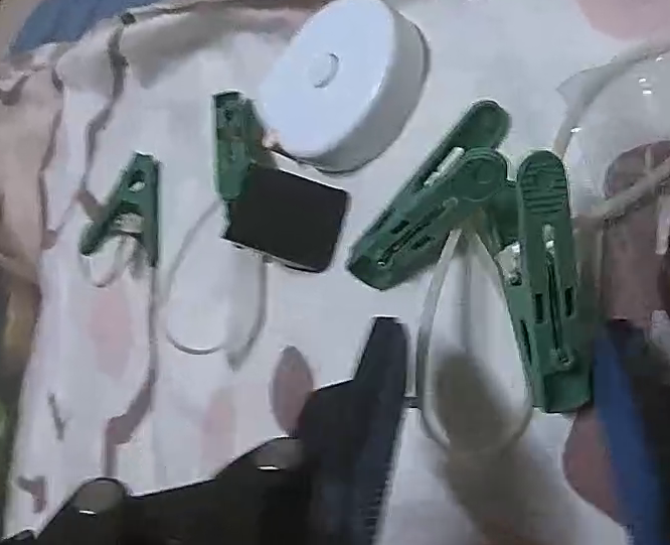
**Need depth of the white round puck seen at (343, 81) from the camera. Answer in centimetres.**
Depth: 16.4 centimetres.

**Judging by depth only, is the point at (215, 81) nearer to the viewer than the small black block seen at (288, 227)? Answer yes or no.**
no

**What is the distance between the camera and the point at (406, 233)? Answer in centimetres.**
It's roughly 14.2 centimetres from the lens.

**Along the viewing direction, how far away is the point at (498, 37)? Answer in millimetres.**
The depth is 142 millimetres.

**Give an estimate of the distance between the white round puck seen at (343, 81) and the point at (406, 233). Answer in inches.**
roughly 2.0 inches

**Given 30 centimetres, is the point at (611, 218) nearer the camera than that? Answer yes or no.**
yes

